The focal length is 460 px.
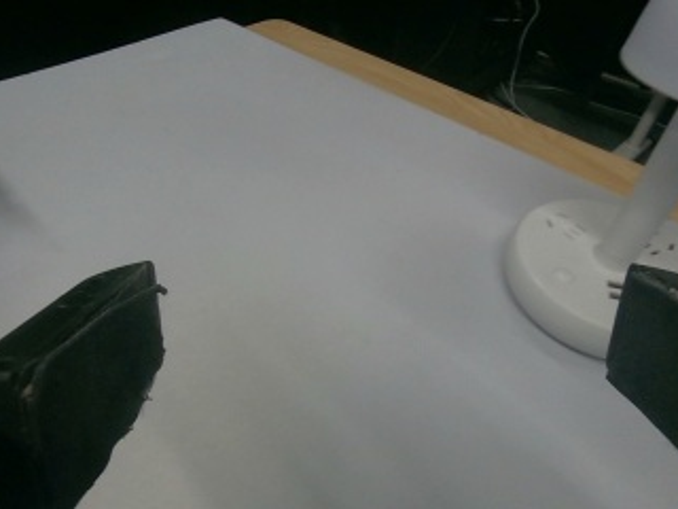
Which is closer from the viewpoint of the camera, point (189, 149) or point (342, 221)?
point (342, 221)

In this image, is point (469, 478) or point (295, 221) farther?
point (295, 221)

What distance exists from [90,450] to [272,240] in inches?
10.14

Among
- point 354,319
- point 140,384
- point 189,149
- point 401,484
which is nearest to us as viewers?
point 140,384

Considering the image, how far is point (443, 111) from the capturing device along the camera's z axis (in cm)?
49.8

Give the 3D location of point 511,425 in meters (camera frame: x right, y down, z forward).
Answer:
(0.087, 0.087, 0.233)

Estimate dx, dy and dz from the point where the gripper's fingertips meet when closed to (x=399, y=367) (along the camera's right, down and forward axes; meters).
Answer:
(0.025, 0.056, 0.142)

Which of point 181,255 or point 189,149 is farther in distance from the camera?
point 189,149

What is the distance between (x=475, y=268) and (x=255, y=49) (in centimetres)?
38.9

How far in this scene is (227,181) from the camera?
0.364 meters

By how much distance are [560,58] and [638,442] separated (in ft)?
6.723

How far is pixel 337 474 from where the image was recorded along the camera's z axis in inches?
8.42

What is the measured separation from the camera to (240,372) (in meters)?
0.248

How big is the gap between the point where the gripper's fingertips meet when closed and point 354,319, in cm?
16.6

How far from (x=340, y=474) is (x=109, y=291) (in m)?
0.174

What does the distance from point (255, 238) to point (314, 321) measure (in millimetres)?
81

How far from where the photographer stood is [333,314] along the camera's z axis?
0.910 feet

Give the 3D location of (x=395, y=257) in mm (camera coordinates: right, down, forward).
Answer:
(38, 2, 312)

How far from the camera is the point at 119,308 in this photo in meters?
0.072

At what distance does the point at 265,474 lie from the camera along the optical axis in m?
0.213

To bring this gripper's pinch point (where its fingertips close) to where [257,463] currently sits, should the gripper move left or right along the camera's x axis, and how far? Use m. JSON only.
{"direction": "left", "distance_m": 0.046}

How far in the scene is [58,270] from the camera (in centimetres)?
29.2

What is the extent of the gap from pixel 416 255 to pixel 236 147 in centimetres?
18.9

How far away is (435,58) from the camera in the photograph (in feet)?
5.355

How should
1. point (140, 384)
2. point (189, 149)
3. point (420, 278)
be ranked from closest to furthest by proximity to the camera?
point (140, 384) < point (420, 278) < point (189, 149)

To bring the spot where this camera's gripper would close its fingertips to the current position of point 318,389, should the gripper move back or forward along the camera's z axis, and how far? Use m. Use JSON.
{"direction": "forward", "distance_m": 0.131}

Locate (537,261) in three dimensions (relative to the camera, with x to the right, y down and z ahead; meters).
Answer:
(0.118, 0.004, 0.275)
